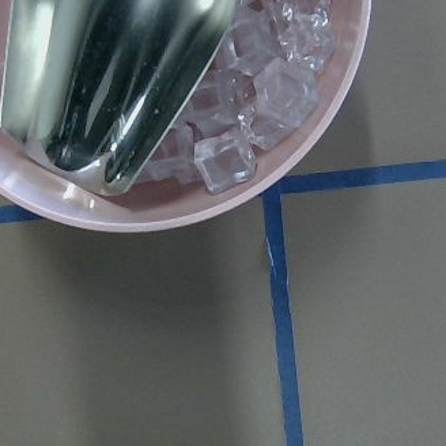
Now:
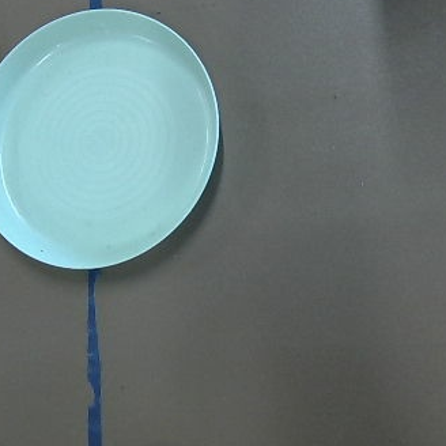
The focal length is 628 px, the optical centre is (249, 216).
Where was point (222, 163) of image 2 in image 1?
out of view
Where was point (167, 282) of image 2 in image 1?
out of view
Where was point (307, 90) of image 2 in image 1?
out of view
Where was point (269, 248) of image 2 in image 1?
out of view
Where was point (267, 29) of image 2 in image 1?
out of view
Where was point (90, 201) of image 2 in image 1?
out of view
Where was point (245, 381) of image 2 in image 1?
out of view
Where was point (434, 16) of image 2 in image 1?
out of view
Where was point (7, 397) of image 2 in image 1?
out of view
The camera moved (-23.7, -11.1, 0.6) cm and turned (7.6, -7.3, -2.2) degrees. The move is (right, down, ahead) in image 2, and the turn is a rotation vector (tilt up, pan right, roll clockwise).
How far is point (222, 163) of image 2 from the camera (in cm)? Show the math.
In image 1: out of view, so can't triangulate
Estimated depth ≈ 44.0 cm
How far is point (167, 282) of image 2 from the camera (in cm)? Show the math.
In image 1: out of view, so can't triangulate
Estimated depth ≈ 43.5 cm
